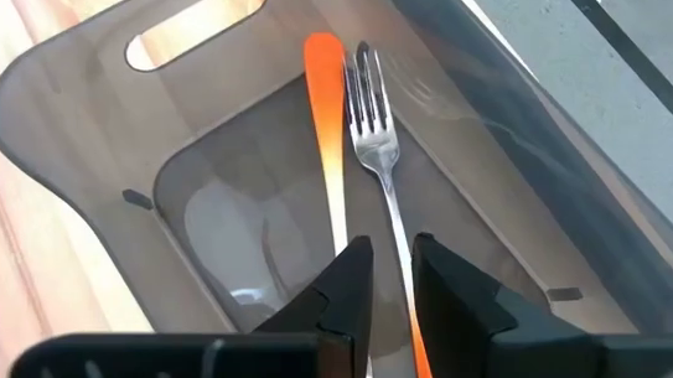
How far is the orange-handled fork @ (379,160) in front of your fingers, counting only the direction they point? 8.7 cm
